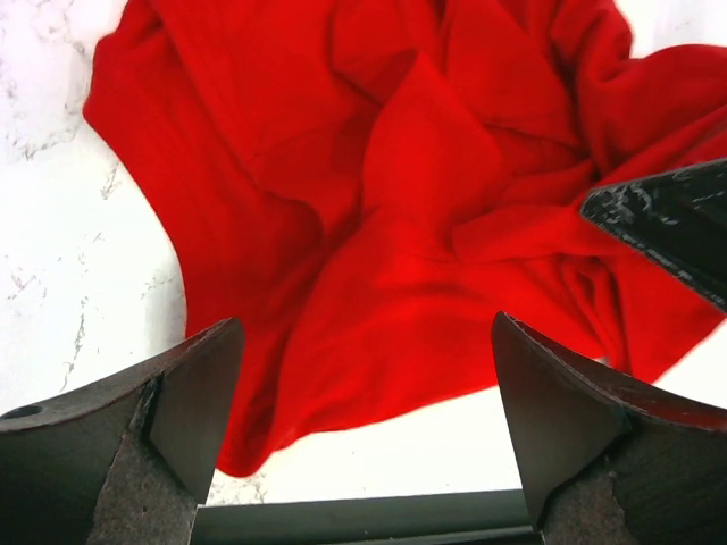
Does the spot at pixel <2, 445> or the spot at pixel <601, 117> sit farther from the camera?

The spot at pixel <601, 117>, by depth.

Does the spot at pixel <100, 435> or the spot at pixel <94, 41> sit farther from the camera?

The spot at pixel <94, 41>, by depth.

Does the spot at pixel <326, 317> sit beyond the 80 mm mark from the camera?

yes

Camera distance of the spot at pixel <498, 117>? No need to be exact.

232 mm or so.

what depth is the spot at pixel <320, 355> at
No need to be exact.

About 203 mm from the camera.

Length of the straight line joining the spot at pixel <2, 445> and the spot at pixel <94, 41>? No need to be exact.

I'd say 196 mm.

